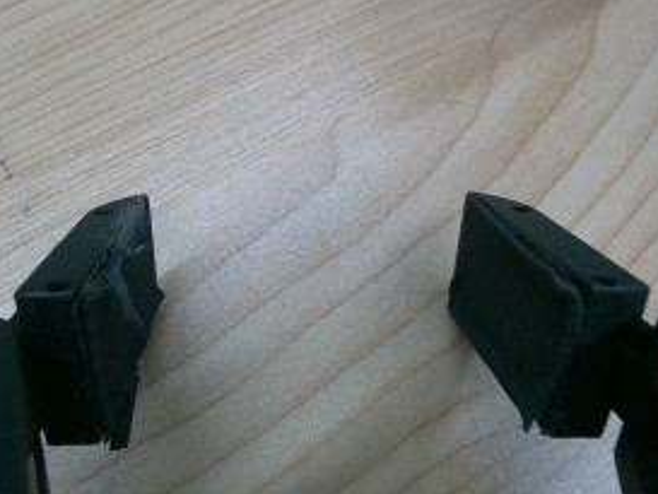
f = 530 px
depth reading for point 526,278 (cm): 7.9
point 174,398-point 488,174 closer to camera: point 174,398
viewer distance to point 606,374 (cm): 7.2
